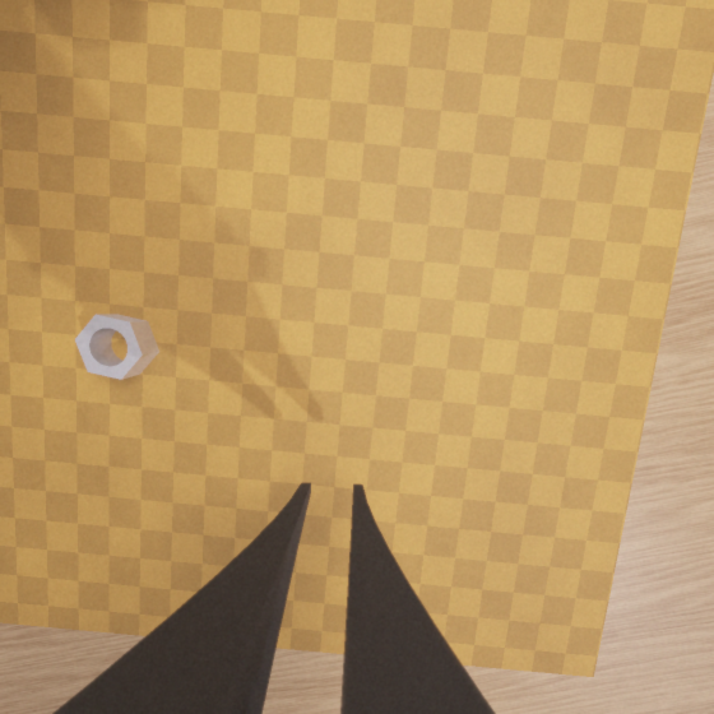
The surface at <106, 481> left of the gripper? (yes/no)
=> yes
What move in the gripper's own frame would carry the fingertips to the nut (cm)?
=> left 10.6, then up 5.4, then forward 2.5
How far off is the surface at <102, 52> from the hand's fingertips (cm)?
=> 20.7
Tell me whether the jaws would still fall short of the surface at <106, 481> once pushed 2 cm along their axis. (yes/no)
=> yes
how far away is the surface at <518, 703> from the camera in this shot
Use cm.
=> 19.2
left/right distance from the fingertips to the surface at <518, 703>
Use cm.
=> right 9.6
